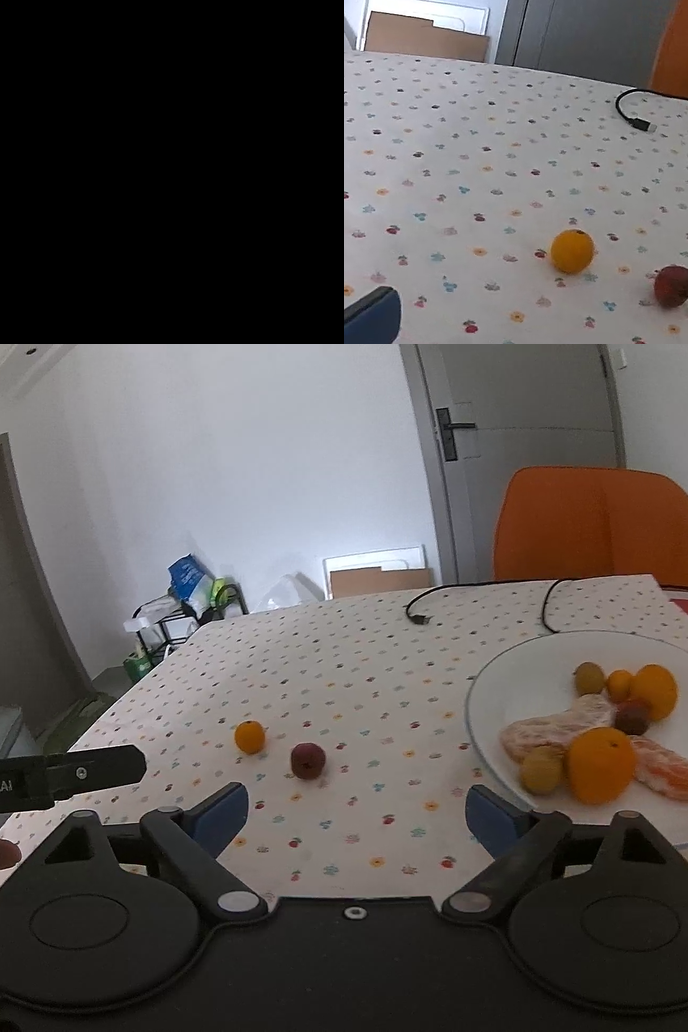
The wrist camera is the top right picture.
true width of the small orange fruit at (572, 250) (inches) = 1.0
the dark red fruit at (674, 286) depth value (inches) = 10.0
